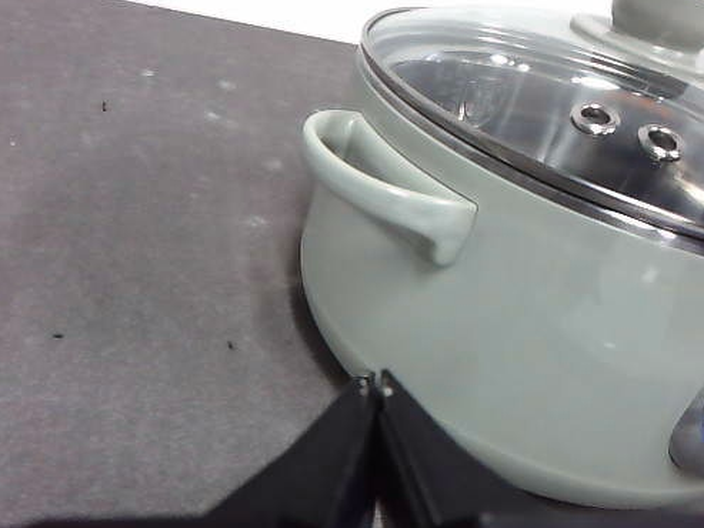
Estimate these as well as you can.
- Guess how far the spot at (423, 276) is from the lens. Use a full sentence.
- Measured from the camera, the spot at (423, 276) is 24.0 centimeters away.
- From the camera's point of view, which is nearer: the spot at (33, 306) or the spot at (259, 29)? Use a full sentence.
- The nearer to the camera, of the spot at (33, 306) and the spot at (259, 29), is the spot at (33, 306).
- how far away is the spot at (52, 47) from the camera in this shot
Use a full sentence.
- The spot at (52, 47) is at a depth of 54.4 centimeters.
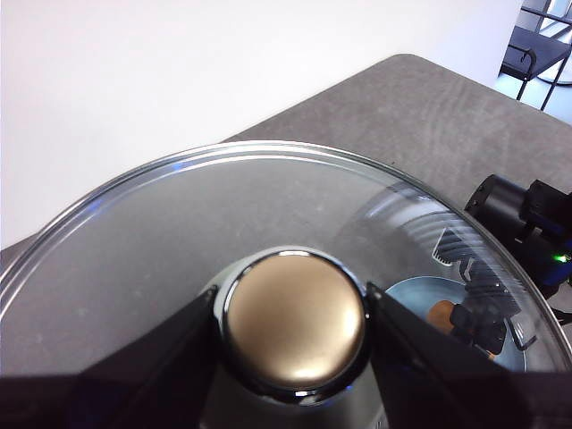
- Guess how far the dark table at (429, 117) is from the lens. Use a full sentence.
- Measured from the camera, the dark table at (429, 117) is 90.6 centimeters away.
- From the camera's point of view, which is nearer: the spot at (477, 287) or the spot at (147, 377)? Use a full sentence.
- The nearer to the camera, of the spot at (477, 287) and the spot at (147, 377), is the spot at (147, 377).
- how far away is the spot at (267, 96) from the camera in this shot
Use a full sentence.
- The spot at (267, 96) is at a depth of 89.7 centimeters.
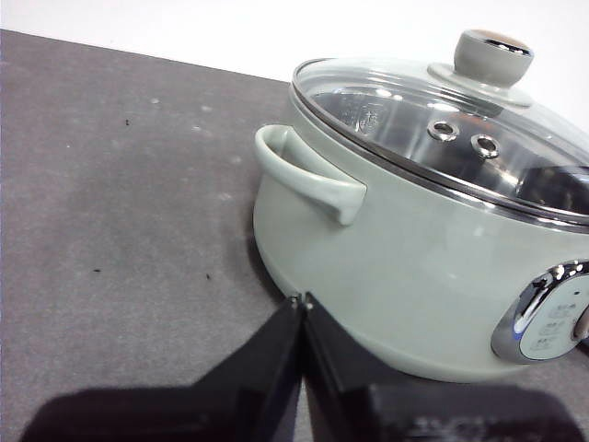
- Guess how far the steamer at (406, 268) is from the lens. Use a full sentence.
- Measured from the camera, the steamer at (406, 268) is 22.5 centimeters away.
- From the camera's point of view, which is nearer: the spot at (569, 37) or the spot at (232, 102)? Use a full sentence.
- The nearer to the camera, of the spot at (569, 37) and the spot at (232, 102), is the spot at (232, 102).
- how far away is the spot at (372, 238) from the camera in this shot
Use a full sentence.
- The spot at (372, 238) is at a depth of 22.8 centimeters.
